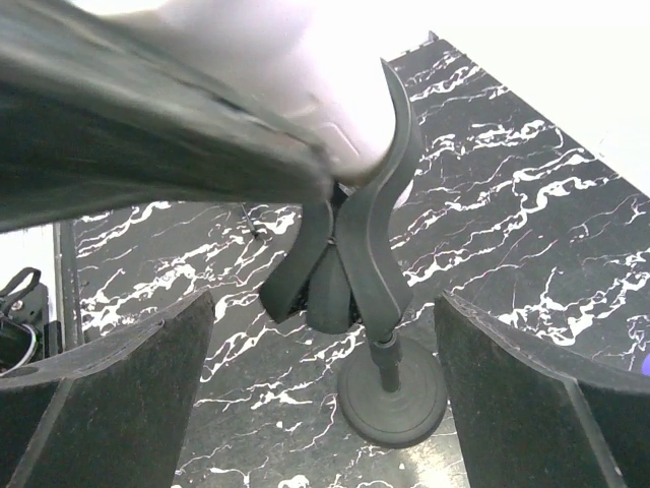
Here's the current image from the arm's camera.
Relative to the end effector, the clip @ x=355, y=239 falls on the right.
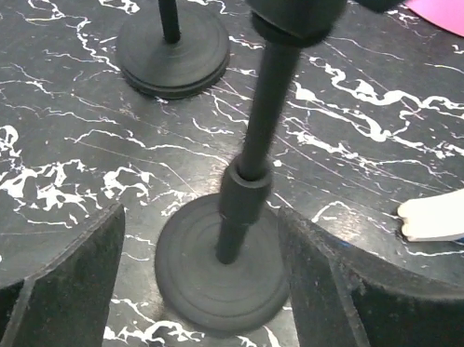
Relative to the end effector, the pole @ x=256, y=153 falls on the right.
